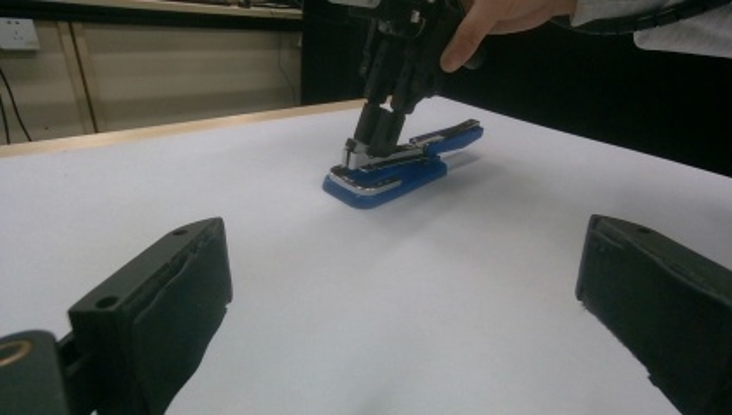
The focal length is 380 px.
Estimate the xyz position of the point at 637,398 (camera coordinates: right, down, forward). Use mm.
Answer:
(133, 93, 180)

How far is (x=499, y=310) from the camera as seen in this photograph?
0.726ft

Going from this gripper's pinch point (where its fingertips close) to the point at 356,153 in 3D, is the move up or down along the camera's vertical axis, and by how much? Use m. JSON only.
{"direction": "up", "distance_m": 0.051}

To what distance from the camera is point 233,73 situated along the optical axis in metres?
1.709

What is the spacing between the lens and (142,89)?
149.0 centimetres

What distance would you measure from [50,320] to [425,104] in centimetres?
61.5

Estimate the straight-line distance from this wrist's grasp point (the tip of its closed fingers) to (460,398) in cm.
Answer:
10.1

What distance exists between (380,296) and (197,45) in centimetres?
167.9

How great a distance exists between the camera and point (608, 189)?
0.419 m

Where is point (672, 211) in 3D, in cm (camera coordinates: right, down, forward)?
(32.0, 0.5, 38.5)

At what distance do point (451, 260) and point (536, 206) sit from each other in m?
0.146

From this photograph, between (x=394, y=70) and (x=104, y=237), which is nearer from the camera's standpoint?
(x=104, y=237)

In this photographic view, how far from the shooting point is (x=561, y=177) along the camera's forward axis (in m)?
0.435

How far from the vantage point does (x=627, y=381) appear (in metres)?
0.188

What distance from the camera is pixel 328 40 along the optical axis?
1.601 meters

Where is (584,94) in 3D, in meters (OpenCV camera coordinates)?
(0.459, -0.234, 0.773)

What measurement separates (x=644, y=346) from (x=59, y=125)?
1772mm

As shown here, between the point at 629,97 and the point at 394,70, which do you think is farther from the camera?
the point at 629,97

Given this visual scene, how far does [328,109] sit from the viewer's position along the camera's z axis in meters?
0.582

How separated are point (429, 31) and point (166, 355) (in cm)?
27.2

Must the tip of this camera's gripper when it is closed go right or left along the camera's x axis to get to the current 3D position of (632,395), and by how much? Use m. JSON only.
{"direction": "right", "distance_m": 0.121}

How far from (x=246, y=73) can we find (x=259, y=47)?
5.37 inches

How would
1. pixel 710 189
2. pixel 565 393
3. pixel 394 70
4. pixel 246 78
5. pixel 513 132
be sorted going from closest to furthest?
pixel 565 393
pixel 394 70
pixel 710 189
pixel 513 132
pixel 246 78

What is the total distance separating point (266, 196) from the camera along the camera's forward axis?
1.001 ft

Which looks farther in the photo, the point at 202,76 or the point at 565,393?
the point at 202,76

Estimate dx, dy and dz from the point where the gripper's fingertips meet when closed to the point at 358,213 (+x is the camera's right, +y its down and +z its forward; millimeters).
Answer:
(-16, -1, 187)

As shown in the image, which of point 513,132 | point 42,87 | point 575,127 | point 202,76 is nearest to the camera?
point 513,132
